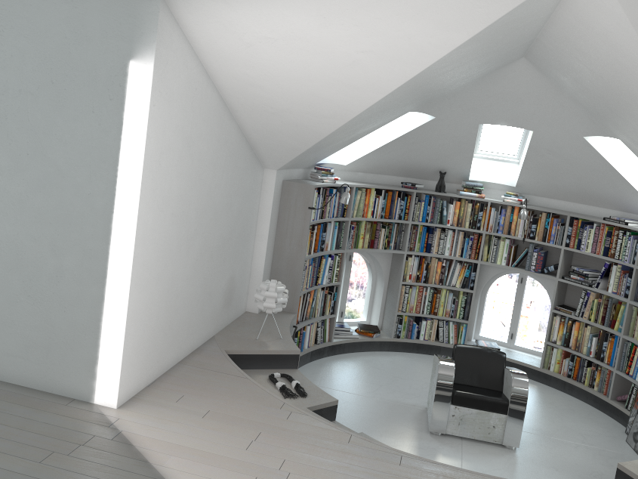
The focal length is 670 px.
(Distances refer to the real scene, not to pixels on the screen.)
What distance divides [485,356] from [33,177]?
177 inches

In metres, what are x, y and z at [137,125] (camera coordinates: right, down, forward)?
(-1.11, -0.70, 4.07)

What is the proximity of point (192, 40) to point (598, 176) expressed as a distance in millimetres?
4902

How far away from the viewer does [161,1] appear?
3.94m

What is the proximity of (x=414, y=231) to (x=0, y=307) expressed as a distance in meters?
5.11

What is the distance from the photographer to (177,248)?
192 inches

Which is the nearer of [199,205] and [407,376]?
[199,205]

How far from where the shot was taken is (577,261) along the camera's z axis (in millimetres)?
8065

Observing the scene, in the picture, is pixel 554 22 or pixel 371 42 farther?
pixel 554 22

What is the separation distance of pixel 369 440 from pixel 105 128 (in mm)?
2608

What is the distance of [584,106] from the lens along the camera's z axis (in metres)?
6.12

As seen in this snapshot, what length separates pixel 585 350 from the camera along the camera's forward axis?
7.71 m

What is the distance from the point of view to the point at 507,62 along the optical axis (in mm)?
6065

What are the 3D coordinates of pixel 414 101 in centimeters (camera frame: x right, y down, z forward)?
(85, -122, 588)

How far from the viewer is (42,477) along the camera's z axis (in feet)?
11.5

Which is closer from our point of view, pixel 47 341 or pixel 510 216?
pixel 47 341

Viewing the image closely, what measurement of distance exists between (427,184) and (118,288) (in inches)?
202

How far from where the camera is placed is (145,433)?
4.11 meters

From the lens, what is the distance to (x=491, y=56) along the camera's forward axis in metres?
5.03

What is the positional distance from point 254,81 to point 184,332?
2019mm

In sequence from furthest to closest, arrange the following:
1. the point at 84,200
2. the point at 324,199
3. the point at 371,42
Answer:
the point at 324,199 → the point at 84,200 → the point at 371,42

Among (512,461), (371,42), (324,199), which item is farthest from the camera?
(324,199)

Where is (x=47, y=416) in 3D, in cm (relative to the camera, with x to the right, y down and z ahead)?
(-165, 108, 413)
